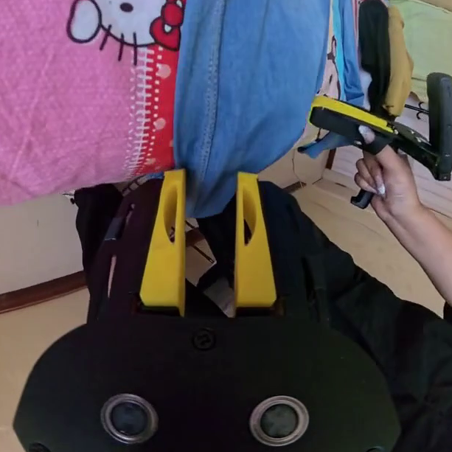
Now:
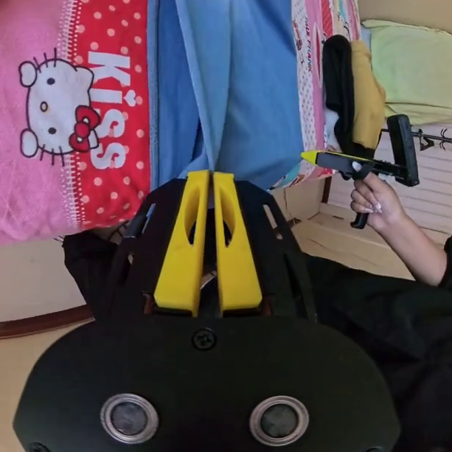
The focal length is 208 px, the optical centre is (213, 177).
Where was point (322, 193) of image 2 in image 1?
[327, 158]
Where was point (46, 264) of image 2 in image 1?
[52, 228]
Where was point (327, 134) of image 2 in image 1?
[361, 94]
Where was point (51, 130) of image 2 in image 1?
[125, 7]
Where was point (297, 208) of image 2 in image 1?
[303, 172]
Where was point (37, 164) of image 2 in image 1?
[94, 55]
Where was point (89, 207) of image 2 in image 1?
[161, 137]
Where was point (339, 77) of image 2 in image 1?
[375, 40]
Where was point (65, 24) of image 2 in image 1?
out of view
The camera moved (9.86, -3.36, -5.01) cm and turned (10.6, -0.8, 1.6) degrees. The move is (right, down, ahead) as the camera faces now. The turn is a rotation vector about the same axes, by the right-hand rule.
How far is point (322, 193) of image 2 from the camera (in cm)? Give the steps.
Same point in image 1: (327, 158)
Lens distortion: too large to triangulate
Depth ≈ 298.9 cm
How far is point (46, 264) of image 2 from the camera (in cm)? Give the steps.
Same point in image 1: (52, 228)
Lens distortion: too large to triangulate
Depth ≈ 67.9 cm
